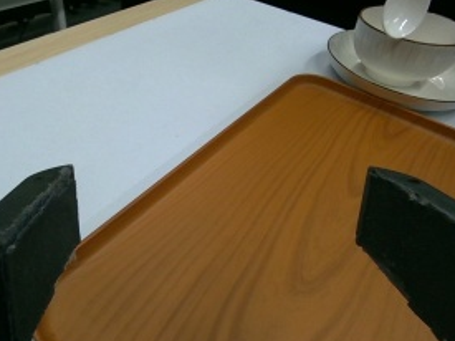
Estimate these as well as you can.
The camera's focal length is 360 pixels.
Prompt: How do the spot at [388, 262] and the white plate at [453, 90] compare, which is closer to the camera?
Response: The spot at [388, 262]

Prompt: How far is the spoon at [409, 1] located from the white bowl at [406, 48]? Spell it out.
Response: Eight centimetres

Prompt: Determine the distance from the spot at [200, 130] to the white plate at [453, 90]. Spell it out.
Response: Thirty centimetres

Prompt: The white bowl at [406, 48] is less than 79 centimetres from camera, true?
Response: Yes

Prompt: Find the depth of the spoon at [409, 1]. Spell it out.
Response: Forty-two centimetres

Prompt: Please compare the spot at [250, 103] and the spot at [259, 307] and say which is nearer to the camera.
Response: The spot at [259, 307]

